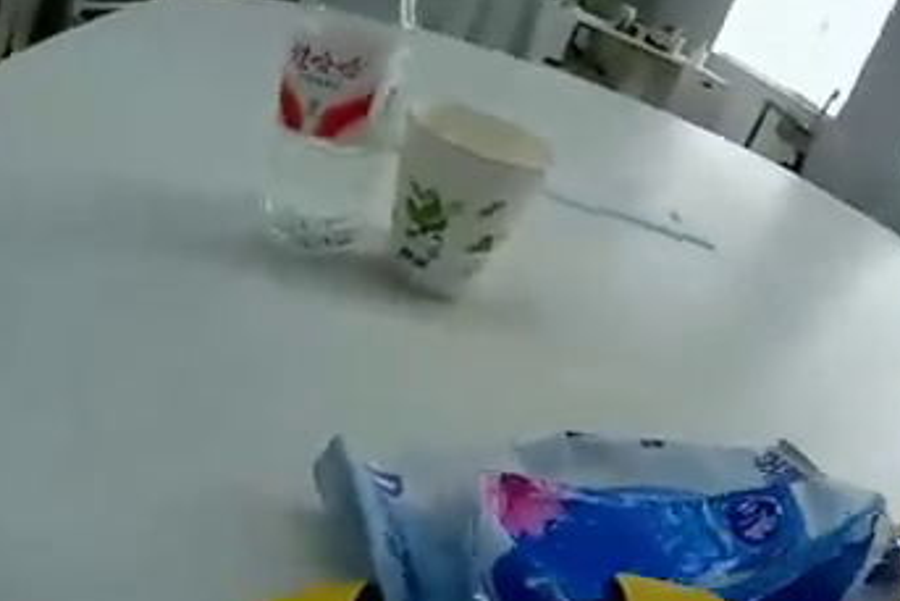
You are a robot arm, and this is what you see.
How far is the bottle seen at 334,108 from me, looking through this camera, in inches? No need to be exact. That's 9 inches.
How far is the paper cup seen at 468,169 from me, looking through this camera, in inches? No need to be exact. That's 9 inches.
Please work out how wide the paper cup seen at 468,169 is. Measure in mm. About 57 millimeters across.
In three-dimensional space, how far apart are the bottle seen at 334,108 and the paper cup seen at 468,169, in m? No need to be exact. Around 0.06 meters.
